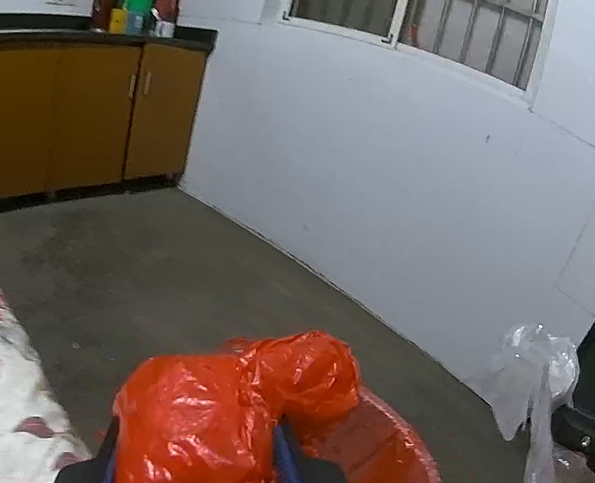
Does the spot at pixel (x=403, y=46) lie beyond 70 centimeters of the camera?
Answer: yep
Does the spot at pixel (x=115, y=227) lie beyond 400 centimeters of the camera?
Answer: nope
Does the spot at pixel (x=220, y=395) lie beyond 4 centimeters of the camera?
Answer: yep
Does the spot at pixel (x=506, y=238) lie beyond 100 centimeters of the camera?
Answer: yep
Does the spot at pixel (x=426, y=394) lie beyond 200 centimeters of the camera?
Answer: nope
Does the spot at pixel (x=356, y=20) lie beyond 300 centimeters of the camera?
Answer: nope
